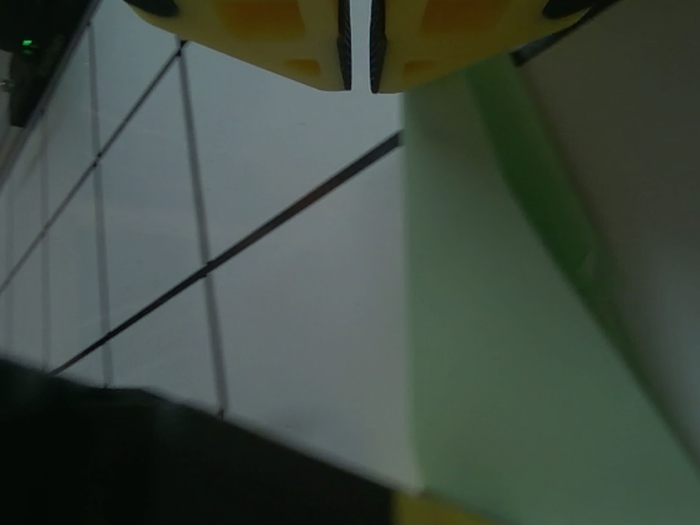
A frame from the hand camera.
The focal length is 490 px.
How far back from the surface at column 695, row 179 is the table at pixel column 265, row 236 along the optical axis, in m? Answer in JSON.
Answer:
{"answer_m": 0.081}
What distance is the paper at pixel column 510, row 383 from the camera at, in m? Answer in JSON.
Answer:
{"answer_m": 0.094}
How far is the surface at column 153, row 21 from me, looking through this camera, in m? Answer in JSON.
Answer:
{"answer_m": 0.065}
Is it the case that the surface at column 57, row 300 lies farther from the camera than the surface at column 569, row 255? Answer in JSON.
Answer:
{"answer": true}
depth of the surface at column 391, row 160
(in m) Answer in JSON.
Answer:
{"answer_m": 0.120}
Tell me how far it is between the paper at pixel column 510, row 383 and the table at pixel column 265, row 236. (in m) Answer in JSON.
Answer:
{"answer_m": 0.089}
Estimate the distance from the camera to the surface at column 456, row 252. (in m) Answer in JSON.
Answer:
{"answer_m": 0.105}
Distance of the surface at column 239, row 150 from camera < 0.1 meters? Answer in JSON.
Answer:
{"answer": false}
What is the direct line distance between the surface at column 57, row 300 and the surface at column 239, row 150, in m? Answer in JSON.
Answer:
{"answer_m": 0.207}
